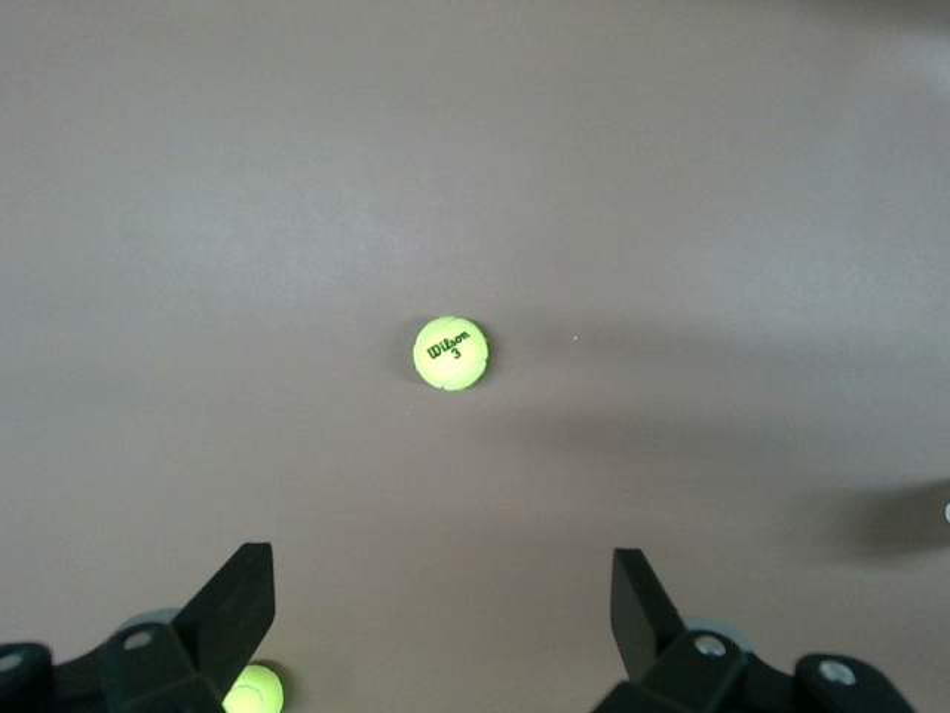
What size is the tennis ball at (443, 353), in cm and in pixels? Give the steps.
Actual size ≈ 6.7 cm
Edge pixels: (413, 353), (487, 353)
Apparent size = 487 − 413 = 74 px
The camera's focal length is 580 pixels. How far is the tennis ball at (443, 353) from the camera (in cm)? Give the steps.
Distance from the camera = focal length × actual size ÷ apparent size = 580 × 6.7 ÷ 74 = 52.5 cm
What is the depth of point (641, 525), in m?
0.595
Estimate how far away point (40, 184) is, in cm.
55.5
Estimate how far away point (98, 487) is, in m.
0.593
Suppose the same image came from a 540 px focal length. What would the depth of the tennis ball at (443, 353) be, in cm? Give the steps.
Distance from the camera = focal length × actual size ÷ apparent size = 540 × 6.7 ÷ 74 = 48.9 cm
